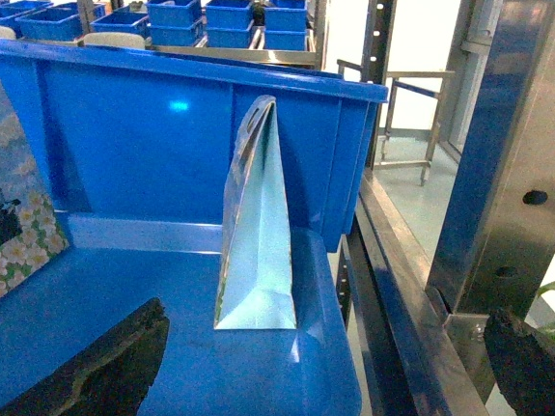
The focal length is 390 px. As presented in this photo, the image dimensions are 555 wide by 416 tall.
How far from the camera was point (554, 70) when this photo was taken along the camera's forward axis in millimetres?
174

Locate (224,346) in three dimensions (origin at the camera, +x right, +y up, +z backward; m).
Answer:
(-0.037, -0.096, -0.263)

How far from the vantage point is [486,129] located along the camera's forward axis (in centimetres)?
21.3

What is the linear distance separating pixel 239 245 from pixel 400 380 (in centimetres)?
13.4

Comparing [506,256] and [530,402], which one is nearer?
[530,402]

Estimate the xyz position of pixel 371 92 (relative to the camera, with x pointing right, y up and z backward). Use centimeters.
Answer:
(7.9, 9.8, -32.7)

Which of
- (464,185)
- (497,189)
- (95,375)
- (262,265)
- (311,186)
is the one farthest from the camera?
(311,186)

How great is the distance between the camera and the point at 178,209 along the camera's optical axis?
397mm

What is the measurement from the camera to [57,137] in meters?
0.38

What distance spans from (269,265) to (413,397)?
0.12 meters

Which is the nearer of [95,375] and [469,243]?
[95,375]

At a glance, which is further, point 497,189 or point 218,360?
point 218,360

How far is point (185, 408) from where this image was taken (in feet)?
0.72

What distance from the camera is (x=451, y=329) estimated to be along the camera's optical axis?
0.747 ft

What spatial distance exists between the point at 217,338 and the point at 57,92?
27.5cm

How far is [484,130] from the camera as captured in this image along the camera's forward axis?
0.22 meters

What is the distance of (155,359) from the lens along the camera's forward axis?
92 millimetres

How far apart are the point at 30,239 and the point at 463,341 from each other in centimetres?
34.1

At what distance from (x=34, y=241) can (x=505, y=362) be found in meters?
0.35

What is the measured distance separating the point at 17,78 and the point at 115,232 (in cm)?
16.6

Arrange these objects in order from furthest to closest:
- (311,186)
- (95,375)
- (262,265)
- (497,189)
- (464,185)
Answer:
1. (311,186)
2. (262,265)
3. (464,185)
4. (497,189)
5. (95,375)

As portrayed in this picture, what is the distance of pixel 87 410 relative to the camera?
6.6 cm

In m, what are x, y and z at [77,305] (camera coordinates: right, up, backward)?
(-0.151, -0.074, -0.291)
